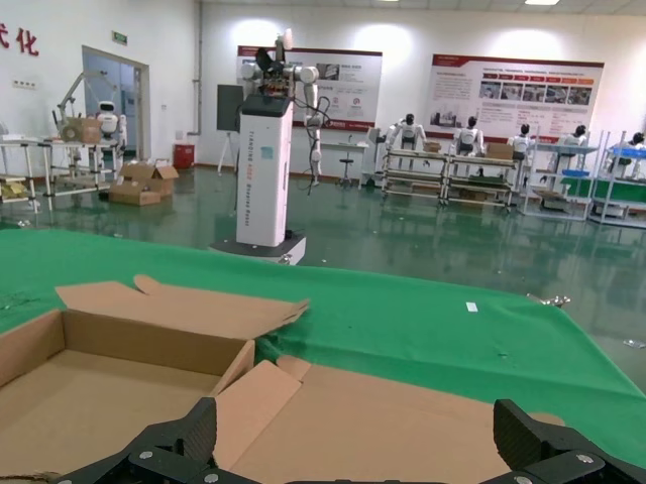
Q1. What's the distance from my viewpoint to the lid panel at (404, 413)? (Unit: m)
A1. Approximately 0.41 metres.

Q2. How far is the point at (579, 77) from me, looking through this camera? (Unit: m)
A2. Approximately 5.84 metres.

Q3. Let me know the depth of the point at (26, 177). (Unit: m)
A3. Approximately 4.03 metres.

Q4. the depth at the point at (416, 178)? (Unit: m)
A4. Approximately 6.17 metres.

Q5. how far between the point at (416, 178) and the lid panel at (404, 413)
(Unit: m)
A5. Approximately 6.03 metres.

Q6. i need the depth for the point at (278, 124)
(Unit: m)
A6. Approximately 2.43 metres.

Q7. How far off is the point at (366, 372) from whoever took this picture? (Unit: m)
A7. Approximately 0.49 metres.

